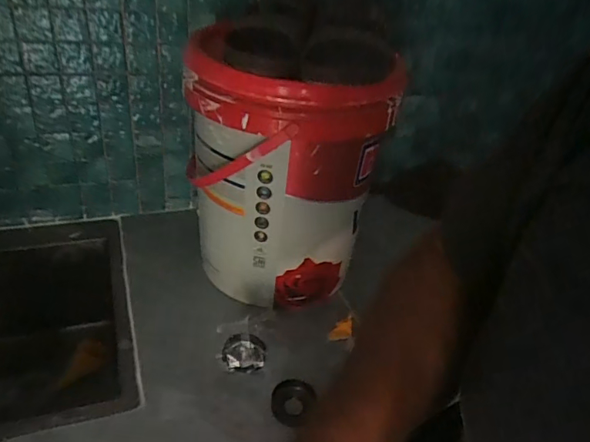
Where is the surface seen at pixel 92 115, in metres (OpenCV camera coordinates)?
(-0.347, -0.180, 0.828)

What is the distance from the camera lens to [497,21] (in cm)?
113.5

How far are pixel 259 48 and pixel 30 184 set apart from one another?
1.612 feet

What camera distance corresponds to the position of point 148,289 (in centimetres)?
77.6

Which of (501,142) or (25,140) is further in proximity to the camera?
(501,142)

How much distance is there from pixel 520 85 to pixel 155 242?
938 millimetres

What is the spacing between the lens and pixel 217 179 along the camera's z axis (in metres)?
0.66

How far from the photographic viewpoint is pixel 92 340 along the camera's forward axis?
35.41 inches

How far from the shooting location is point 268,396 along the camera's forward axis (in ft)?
2.16

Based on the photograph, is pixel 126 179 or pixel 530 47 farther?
pixel 530 47

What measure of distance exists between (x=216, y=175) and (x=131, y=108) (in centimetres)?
28.6

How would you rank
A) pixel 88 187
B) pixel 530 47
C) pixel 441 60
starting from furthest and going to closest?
pixel 530 47 > pixel 441 60 > pixel 88 187

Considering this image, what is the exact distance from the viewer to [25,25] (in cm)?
72.0

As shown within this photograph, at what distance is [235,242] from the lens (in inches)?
28.77

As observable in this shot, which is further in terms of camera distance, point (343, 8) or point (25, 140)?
point (25, 140)

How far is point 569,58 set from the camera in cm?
124.3

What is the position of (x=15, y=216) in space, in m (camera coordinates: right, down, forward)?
(-0.514, -0.008, 0.889)

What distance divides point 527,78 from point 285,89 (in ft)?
2.97

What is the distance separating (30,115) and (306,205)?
490 mm

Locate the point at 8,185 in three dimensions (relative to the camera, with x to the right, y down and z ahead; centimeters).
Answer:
(-50.6, -6.3, 85.4)

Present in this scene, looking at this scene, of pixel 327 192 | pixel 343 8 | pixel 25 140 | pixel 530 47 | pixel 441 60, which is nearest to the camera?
pixel 343 8

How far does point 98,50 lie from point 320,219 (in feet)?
1.47

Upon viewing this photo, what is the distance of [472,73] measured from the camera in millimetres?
1127
